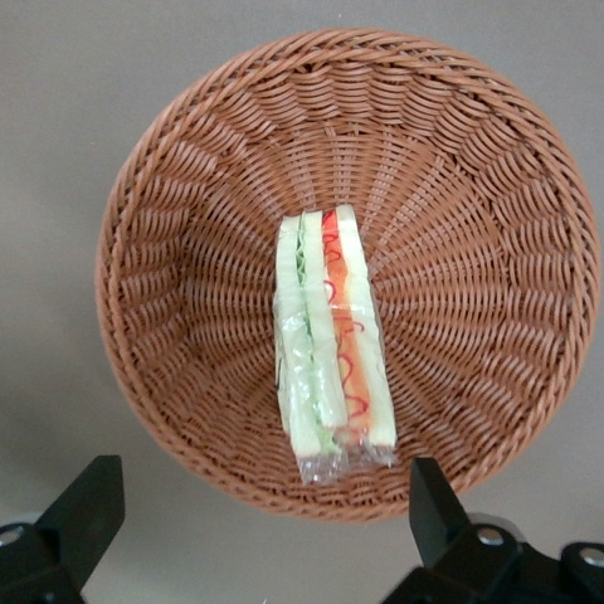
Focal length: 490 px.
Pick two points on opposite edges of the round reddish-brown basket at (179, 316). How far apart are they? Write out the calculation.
True size ≈ 28.7 cm
Edges: (108, 356), (585, 194)
Size in the image = sqrt((585 - 108)^2 + (356 - 194)^2) = 504 px
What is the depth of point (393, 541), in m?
0.387
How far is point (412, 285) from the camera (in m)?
0.322
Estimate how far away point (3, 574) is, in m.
0.093
